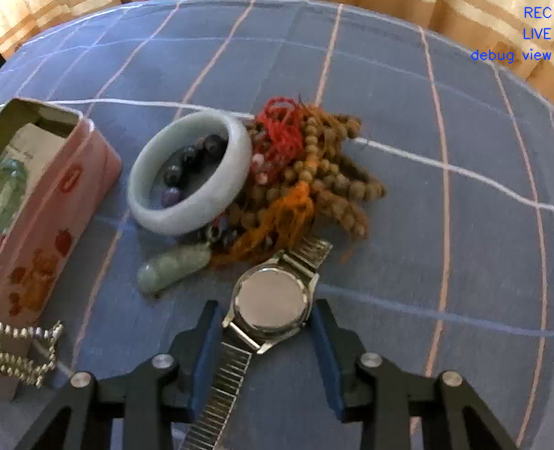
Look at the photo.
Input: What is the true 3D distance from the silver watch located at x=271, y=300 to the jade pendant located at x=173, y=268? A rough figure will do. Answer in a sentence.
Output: distance from the silver watch located at x=271, y=300 to the jade pendant located at x=173, y=268 is roughly 48 millimetres
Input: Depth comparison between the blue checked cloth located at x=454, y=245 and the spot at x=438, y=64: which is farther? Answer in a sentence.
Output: Comparing the blue checked cloth located at x=454, y=245 with the spot at x=438, y=64, the object at greater depth is the spot at x=438, y=64.
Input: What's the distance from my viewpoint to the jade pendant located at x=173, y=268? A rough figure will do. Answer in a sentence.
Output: The jade pendant located at x=173, y=268 is at a depth of 124 millimetres.
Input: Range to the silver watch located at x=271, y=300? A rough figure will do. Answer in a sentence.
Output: The camera depth at the silver watch located at x=271, y=300 is 119 millimetres.
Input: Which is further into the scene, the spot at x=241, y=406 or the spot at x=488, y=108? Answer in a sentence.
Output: From the camera's viewpoint, the farther of the spot at x=241, y=406 and the spot at x=488, y=108 is the spot at x=488, y=108.
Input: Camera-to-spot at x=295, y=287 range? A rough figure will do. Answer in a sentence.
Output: The z-distance from the camera to the spot at x=295, y=287 is 121 millimetres.
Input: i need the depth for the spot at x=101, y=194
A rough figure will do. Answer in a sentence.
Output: The spot at x=101, y=194 lies at roughly 146 millimetres from the camera.
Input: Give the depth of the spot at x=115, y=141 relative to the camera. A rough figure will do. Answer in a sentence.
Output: From where the picture was taken, the spot at x=115, y=141 is about 164 millimetres away.
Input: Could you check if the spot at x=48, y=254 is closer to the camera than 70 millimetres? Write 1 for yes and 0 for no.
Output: 0
